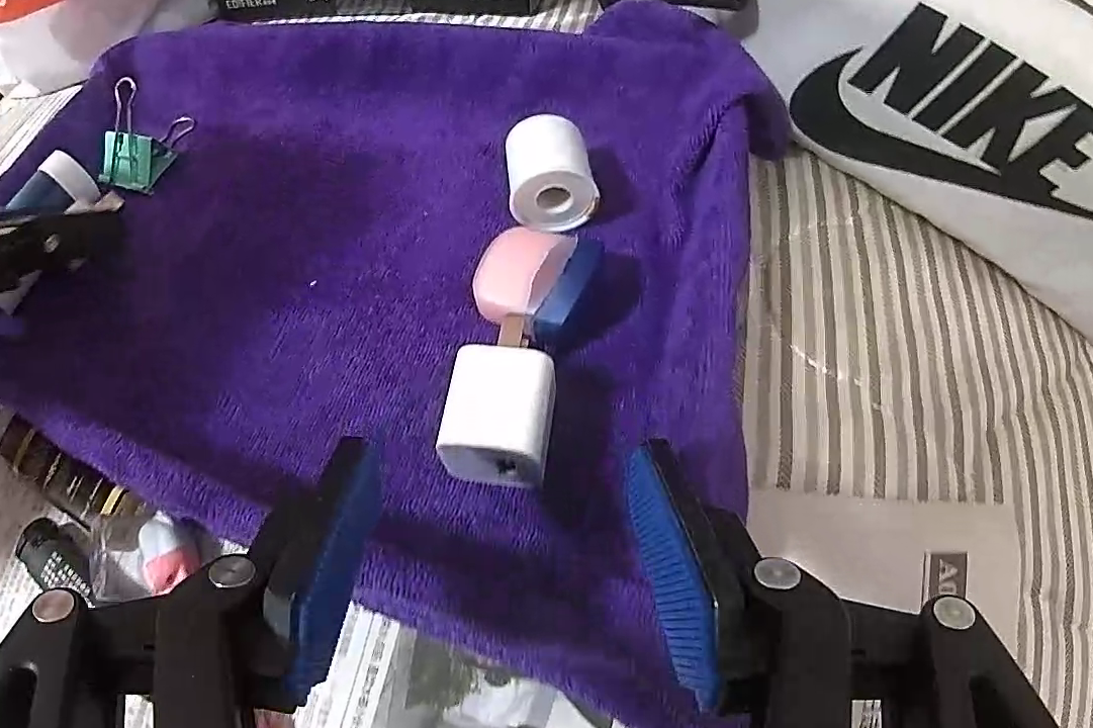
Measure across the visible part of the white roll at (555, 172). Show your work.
Actual size: about 2.8 cm
Edges: (507, 177), (591, 170)
Size in pixels = sqrt((591 - 507)^2 + (177 - 170)^2) = 84 px
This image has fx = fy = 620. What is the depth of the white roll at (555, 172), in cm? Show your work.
Depth = focal length * actual size / size in pixels = 620 * 2.8 / 84 = 20.7 cm
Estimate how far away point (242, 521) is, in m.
0.130
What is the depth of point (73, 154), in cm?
26.3
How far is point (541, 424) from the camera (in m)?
0.148
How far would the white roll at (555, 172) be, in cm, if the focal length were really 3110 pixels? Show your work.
Depth = focal length * actual size / size in pixels = 3110 * 2.8 / 84 = 103.7 cm
